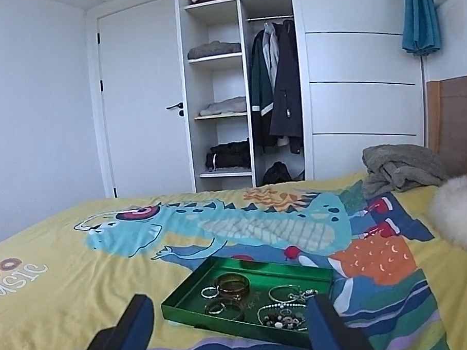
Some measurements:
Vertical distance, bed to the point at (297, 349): 0 mm
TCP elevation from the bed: 300 mm
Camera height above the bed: 377 mm
